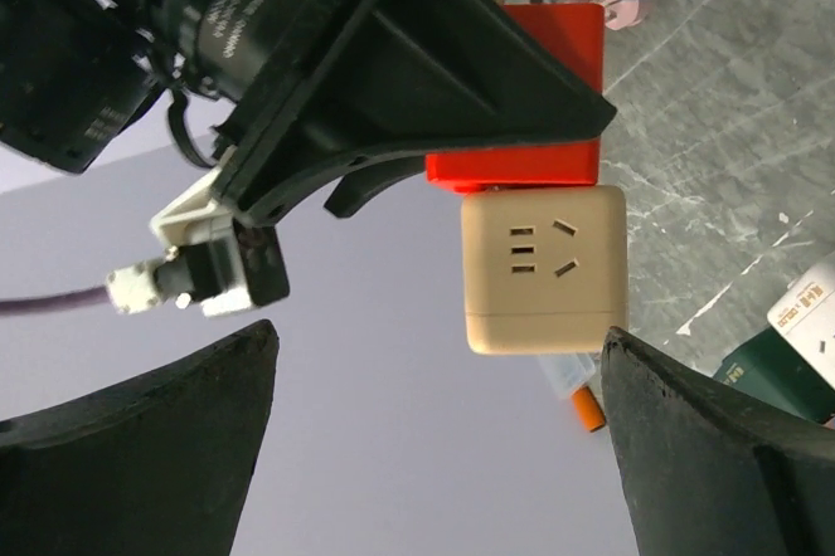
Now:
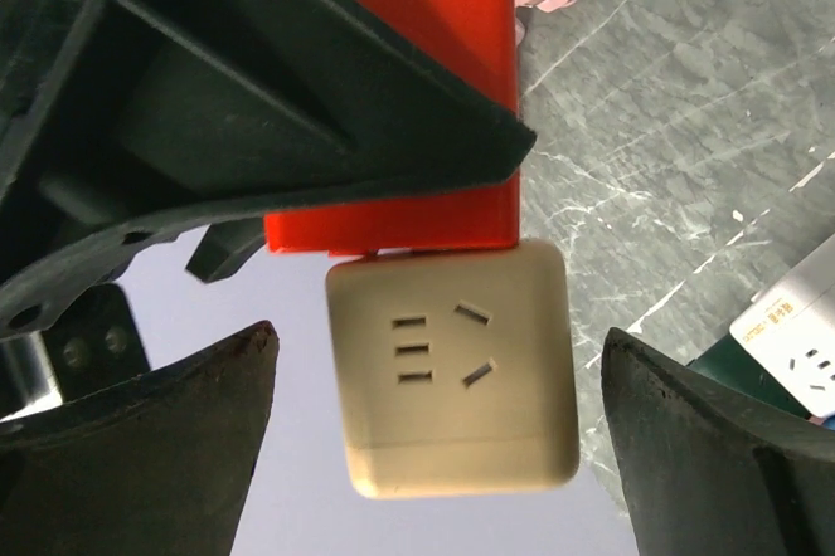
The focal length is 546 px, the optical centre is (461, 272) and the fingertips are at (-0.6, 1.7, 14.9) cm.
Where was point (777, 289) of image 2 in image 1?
[808, 274]
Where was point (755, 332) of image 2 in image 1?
[788, 316]
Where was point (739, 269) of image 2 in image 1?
[784, 269]
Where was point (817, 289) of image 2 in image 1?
out of view
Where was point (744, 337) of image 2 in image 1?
[780, 322]
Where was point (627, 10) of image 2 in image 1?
[688, 29]
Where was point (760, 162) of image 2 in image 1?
[804, 167]
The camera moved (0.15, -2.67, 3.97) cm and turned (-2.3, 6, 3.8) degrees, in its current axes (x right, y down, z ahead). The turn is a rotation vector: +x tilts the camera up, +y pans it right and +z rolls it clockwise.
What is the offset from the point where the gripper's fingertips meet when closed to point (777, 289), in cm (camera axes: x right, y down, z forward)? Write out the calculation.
Same point in image 1: (808, 274)
Lens distortion: small
Corrected for the turn = (808, 274) rotated by (2.3, -6, -3.8) degrees = (732, 233)
Parallax in y = 233 - 289 = -56 px
Pixels from centre = 233 - 272 = -39 px
Depth = (focal length * move down - pixels from centre * move ahead) / parallax = (546 * (-2.67) - (-39) * 3.97) / (-56) = (-1457.82 - (-154.83)) / (-56) = -1302.99 / (-56) = 23.3 cm
Right of the camera ≈ 13.7 cm
Down from the camera ≈ 0.7 cm
Offset = (right, down, depth) - fingertips = (13.7, 0.7, 23.3) - (-0.6, 1.7, 14.9) = (14.3, -1.0, 8.4) cm
Is that point where the fingertips would close? no
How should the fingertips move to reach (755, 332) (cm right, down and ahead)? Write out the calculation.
Same point in image 1: (788, 316)
Lens distortion: small
Corrected for the turn = (788, 316) rotated by (2.3, -6, -3.8) degrees = (716, 274)
Parallax in y = 274 - 332 = -58 px
Pixels from centre = 274 - 272 = 2 px
Depth = (focal length * move down - pixels from centre * move ahead) / parallax = (546 * (-2.67) - 2 * 3.97) / (-58) = (-1457.82 - 7.94) / (-58) = -1465.76 / (-58) = 25.3 cm
Right of the camera = (x - centre x) * depth / focal length = (755 - 461) * 25.3 / 546 = 13.6 cm
Down from the camera = (y - centre y) * depth / focal length = (332 - 272) * 25.3 / 546 = 2.8 cm
Offset = (right, down, depth) - fingertips = (13.6, 2.8, 25.3) - (-0.6, 1.7, 14.9) = (14.2, 1.1, 10.4) cm
Is that point where the fingertips would close? no
